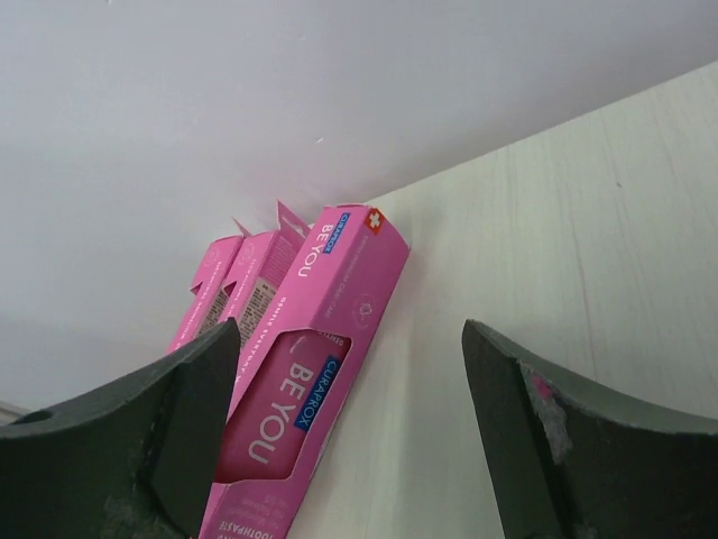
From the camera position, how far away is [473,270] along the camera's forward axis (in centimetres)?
18.5

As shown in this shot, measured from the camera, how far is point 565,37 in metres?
0.18

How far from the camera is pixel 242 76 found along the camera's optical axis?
0.715 feet

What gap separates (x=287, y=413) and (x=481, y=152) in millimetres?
164

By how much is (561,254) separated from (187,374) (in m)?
0.14

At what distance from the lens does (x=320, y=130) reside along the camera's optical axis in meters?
0.24

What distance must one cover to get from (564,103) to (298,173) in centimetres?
14.7

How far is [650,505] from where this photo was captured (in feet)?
0.19

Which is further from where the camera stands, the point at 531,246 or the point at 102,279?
the point at 102,279

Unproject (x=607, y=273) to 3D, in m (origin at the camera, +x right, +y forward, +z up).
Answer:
(0.085, 0.148, -0.001)

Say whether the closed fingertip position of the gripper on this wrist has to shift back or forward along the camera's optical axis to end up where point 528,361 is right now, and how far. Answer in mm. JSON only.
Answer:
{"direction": "back", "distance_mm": 43}

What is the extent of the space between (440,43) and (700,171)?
113 mm

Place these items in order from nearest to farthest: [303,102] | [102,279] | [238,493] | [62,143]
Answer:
[238,493] → [303,102] → [62,143] → [102,279]

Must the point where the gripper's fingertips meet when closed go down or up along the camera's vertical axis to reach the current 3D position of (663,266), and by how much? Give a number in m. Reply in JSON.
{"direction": "up", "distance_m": 0.022}

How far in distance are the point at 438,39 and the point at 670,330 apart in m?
0.15

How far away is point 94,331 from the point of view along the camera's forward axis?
49.1 centimetres

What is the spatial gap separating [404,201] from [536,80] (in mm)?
86

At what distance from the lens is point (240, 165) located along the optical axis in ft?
0.87

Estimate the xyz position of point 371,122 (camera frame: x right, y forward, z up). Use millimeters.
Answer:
(8, 230, 77)

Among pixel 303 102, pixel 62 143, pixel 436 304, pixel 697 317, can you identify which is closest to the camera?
pixel 697 317

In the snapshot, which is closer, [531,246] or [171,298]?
[531,246]

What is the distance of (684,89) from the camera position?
17.0 cm

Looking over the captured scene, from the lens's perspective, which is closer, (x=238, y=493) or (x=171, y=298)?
(x=238, y=493)

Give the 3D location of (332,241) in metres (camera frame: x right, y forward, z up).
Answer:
(-0.011, 0.196, 0.013)

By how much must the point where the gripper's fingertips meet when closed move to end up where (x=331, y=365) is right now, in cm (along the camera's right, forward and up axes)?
(-0.9, 3.8, -2.0)

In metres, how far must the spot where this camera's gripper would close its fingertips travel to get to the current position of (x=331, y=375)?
0.04

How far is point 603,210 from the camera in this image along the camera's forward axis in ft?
0.53
